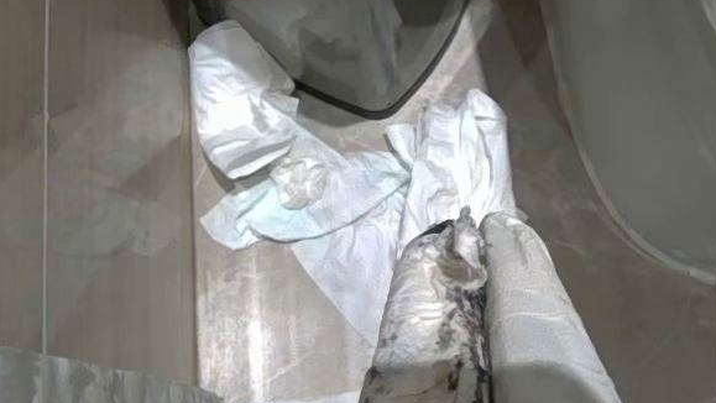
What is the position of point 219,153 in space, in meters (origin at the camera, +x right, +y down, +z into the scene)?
(-0.118, -0.039, 0.709)

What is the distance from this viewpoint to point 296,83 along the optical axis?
2.466ft

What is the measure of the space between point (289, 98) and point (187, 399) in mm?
408

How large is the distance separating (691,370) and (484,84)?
316 millimetres

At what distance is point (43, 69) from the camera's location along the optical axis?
17.78 inches

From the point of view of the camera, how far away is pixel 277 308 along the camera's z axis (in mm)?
708

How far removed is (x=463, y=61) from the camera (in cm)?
75.3

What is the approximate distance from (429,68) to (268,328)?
0.277m

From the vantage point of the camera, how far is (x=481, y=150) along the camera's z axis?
0.702 m

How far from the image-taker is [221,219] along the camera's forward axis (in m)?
0.726

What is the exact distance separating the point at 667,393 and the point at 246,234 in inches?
15.52

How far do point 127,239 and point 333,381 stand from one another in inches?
9.08

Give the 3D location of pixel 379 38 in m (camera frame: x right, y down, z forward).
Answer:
(0.017, -0.116, 0.593)

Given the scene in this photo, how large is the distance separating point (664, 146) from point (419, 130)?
0.211 metres

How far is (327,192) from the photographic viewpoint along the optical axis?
2.352 ft

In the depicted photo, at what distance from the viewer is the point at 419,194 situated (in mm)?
678

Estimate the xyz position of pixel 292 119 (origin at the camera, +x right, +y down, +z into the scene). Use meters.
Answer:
(-0.055, -0.070, 0.720)

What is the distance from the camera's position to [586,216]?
70.9 cm
